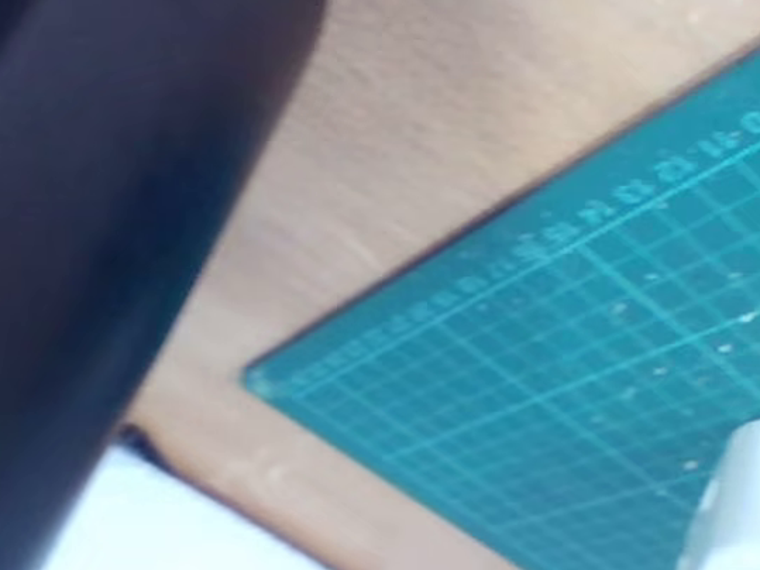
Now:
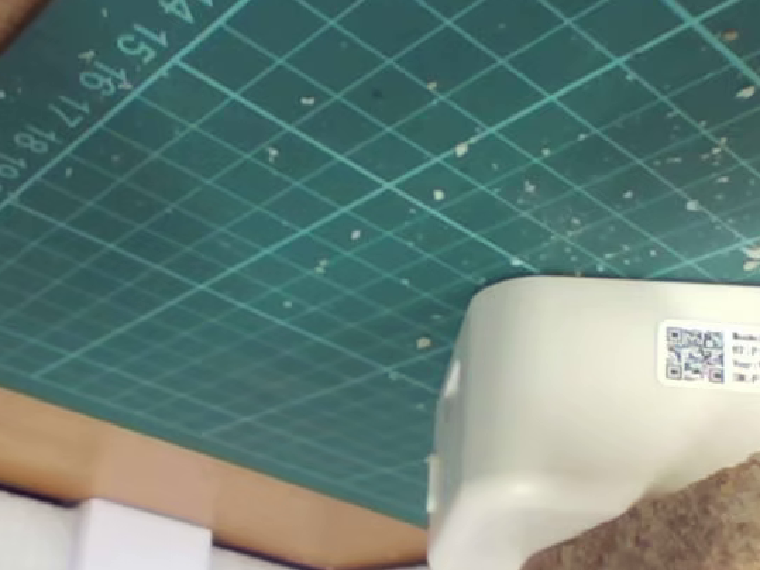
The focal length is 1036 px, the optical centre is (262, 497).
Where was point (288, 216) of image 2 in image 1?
[616, 352]
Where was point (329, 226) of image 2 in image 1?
[642, 363]
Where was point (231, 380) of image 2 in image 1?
[534, 481]
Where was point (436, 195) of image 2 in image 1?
[723, 349]
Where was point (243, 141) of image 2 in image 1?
[602, 297]
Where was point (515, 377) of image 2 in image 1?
out of view
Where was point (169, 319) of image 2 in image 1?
[506, 422]
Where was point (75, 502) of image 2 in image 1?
out of view
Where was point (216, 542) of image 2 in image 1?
out of view
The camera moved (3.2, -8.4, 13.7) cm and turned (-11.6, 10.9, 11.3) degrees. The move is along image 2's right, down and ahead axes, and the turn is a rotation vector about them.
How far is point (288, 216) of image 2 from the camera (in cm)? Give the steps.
Same point in image 1: (616, 352)
Lens distortion: small
With the camera's turn undone = (616, 352) rotated by (11.6, -10.9, -11.3) degrees = (365, 91)
Parallax in y = 91 − 216 = -125 px
Pixels from centre = 91 − 497 = -406 px
Depth = (focal length × move down − pixels from centre × move ahead) / parallax = (1036 × (-8.4) − (-406) × 13.7) / (-125) = (-8702.4 − (-5562.2)) / (-125) = -3140.2 / (-125) = 25.1 cm
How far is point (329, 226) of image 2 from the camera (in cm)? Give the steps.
Same point in image 1: (642, 363)
Lens distortion: small
With the camera's turn undone = (642, 363) rotated by (11.6, -10.9, -11.3) degrees = (391, 99)
Parallax in y = 99 − 226 = -127 px
Pixels from centre = 99 − 497 = -398 px
Depth = (focal length × move down − pixels from centre × move ahead) / parallax = (1036 × (-8.4) − (-398) × 13.7) / (-127) = (-8702.4 − (-5452.6)) / (-127) = -3249.8 / (-127) = 25.6 cm
